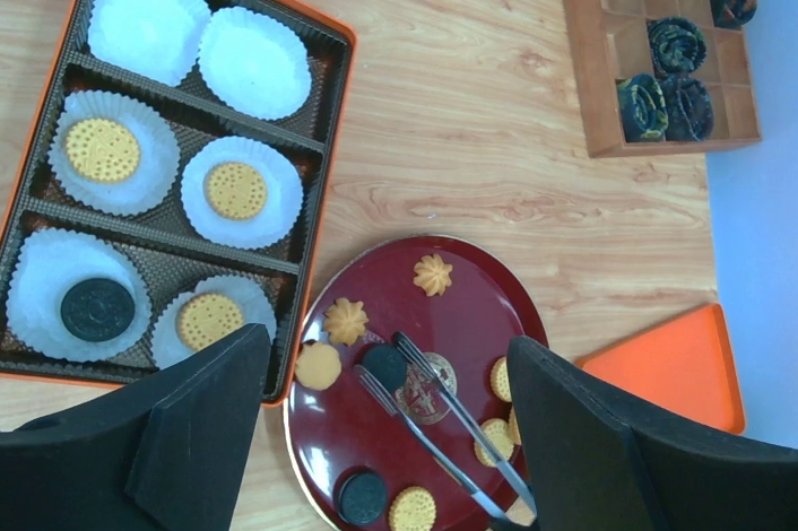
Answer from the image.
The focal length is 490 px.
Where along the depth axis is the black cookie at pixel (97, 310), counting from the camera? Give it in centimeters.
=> In this image, the depth of the black cookie at pixel (97, 310) is roughly 34.3 centimetres.
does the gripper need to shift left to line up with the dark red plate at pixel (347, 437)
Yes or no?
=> Yes
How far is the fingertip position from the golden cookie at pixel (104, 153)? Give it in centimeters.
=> Straight-line range from the fingertips to the golden cookie at pixel (104, 153): 30.8 centimetres.
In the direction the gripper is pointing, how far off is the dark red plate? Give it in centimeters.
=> To be level with the dark red plate, the gripper must still advance 8.7 centimetres.
